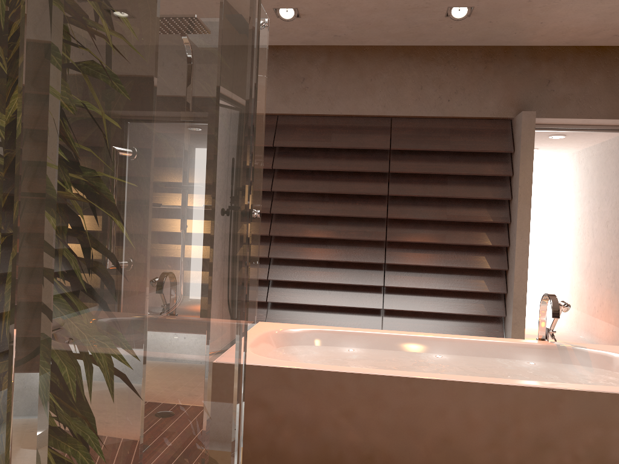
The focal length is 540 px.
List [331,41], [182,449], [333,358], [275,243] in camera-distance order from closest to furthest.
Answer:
1. [182,449]
2. [333,358]
3. [331,41]
4. [275,243]

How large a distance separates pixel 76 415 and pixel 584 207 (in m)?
4.98

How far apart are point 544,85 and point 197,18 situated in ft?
14.9

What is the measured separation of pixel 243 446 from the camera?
6.96ft

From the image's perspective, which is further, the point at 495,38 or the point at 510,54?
the point at 510,54

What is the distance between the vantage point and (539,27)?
147 inches

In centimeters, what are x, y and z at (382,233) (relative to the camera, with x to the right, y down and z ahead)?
(61, 1, 445)

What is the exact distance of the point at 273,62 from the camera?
461 cm

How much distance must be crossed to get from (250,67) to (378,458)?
1.87 m

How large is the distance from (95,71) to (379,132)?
4.38 meters

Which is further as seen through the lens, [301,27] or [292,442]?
[301,27]

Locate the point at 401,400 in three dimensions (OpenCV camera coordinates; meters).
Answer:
(0.35, 0.64, 2.04)

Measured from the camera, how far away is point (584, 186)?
4568mm

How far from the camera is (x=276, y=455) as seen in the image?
210 cm

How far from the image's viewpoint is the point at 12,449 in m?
0.22

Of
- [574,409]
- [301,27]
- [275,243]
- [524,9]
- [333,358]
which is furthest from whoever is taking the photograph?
[275,243]

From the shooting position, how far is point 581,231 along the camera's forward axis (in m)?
4.57

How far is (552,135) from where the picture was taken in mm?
4596

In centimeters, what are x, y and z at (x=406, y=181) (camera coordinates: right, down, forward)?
(81, -42, 446)

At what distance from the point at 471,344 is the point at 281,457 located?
1215mm

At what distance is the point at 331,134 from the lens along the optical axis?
4.53 metres

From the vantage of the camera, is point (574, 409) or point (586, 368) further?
point (586, 368)

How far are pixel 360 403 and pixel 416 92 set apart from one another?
309cm
